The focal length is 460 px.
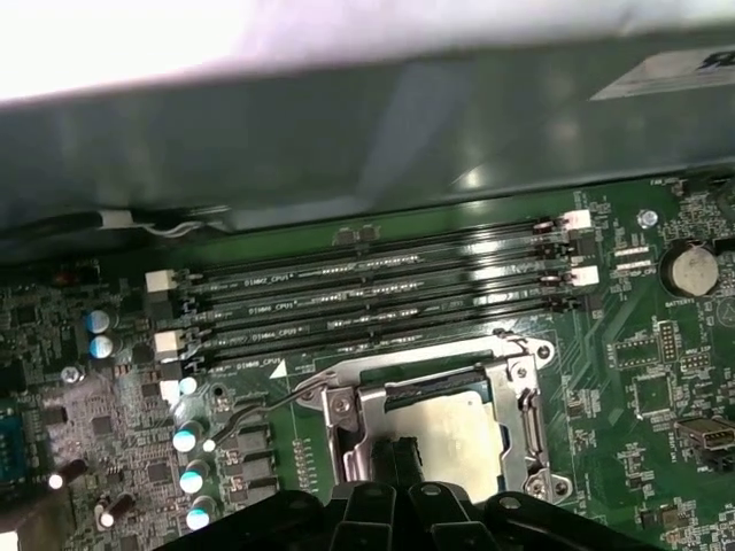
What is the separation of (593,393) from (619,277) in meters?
0.049

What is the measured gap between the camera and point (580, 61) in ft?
0.202

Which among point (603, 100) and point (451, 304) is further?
point (451, 304)

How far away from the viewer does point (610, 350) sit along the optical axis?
0.609 ft

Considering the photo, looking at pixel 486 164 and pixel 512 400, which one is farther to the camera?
pixel 512 400

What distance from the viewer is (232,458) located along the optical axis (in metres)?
0.171

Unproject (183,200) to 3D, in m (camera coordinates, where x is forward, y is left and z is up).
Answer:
(0.120, 0.048, 0.021)

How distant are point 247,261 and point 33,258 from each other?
0.073 meters

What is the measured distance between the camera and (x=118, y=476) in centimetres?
16.6

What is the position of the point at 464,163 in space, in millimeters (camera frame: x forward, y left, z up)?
(116, -25, 30)

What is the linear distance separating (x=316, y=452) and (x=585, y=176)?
0.474 feet

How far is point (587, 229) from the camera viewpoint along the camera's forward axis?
0.546 ft

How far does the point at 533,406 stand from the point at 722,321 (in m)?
0.093

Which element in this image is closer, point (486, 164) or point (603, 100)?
point (603, 100)

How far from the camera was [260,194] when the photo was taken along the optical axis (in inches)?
4.88

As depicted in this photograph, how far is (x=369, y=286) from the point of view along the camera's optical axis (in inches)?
6.84

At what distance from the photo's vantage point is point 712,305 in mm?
190

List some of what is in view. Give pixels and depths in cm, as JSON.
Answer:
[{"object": "pale lid", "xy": [459, 432], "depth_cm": 17.1}, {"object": "pale label", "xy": [678, 75], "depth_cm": 7.2}]
